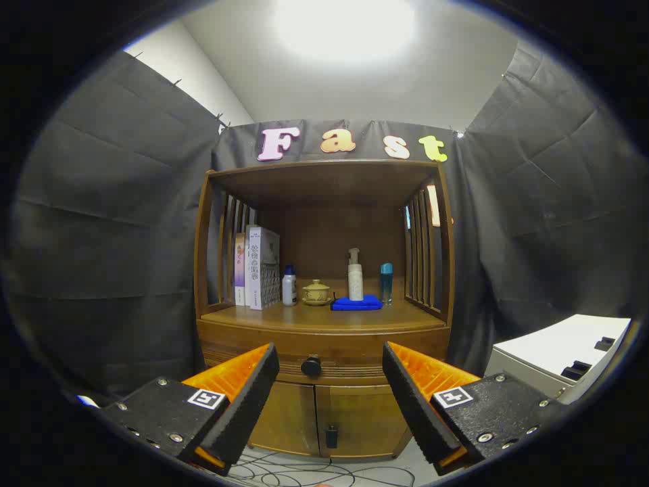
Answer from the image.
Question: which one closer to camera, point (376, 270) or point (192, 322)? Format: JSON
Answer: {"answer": "point (376, 270)"}

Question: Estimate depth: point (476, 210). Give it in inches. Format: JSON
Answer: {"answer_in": 44.3}

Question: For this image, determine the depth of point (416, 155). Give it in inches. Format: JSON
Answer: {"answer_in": 52.3}

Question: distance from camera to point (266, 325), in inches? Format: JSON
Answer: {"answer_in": 15.9}

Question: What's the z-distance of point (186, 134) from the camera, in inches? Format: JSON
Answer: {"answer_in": 39.5}

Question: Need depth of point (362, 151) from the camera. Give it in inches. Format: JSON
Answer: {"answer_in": 52.4}

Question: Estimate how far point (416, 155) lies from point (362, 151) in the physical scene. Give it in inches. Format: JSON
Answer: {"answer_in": 15.0}

